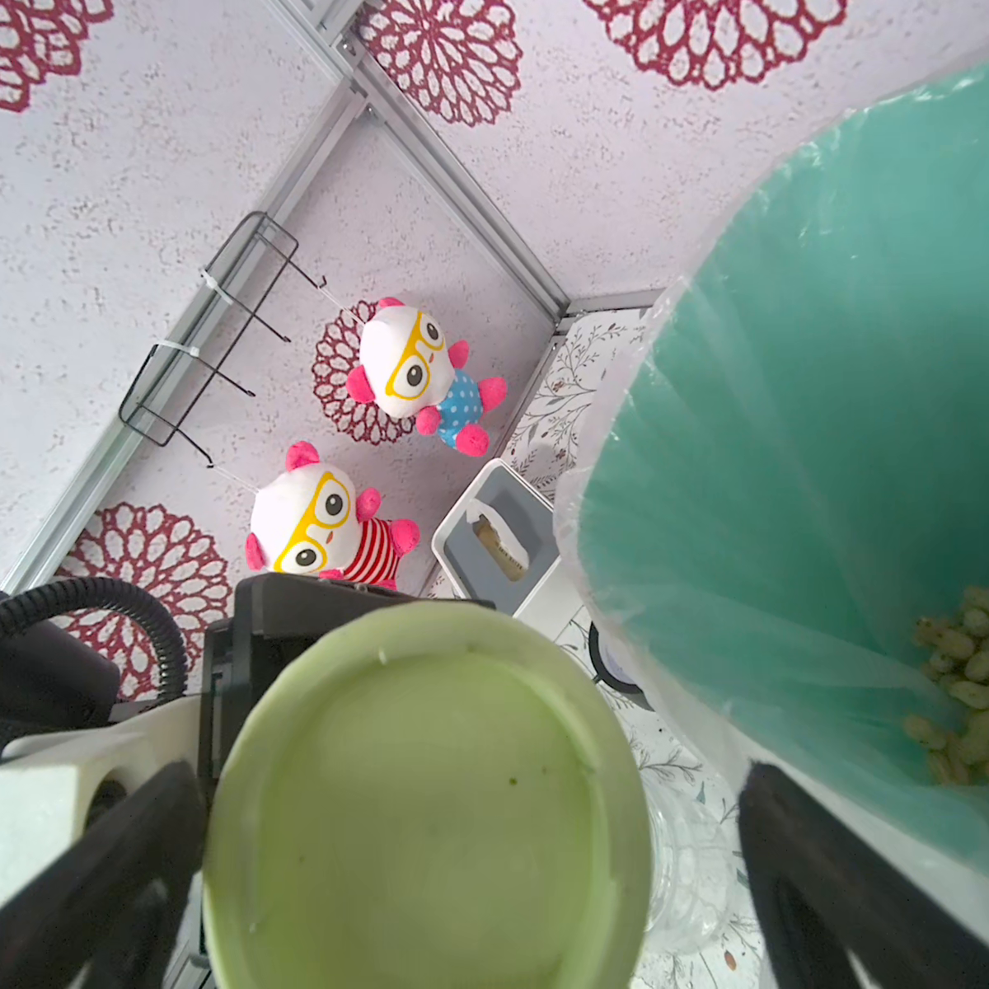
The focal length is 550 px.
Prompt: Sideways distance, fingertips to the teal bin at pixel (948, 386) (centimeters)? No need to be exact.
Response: 21 centimeters right

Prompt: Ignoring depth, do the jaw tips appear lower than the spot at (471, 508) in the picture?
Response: Yes

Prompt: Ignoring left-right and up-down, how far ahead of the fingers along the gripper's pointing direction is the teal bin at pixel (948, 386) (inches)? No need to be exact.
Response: About 7 inches

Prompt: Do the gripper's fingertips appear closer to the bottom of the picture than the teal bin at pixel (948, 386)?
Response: Yes

